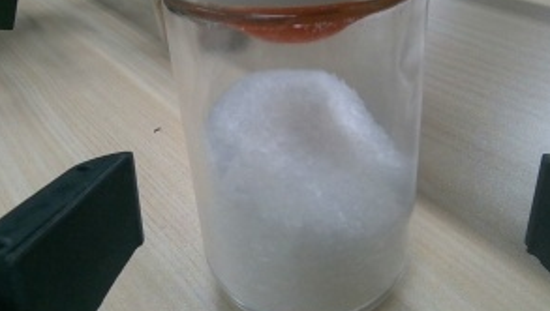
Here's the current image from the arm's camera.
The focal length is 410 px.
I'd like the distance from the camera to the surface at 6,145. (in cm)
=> Around 22.5 cm.
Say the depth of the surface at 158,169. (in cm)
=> Around 20.1 cm.
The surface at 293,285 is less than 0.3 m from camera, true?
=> Yes.
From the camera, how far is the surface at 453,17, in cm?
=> Around 29.8 cm.
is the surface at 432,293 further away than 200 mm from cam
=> No.
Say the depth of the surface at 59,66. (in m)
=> Around 0.286 m.
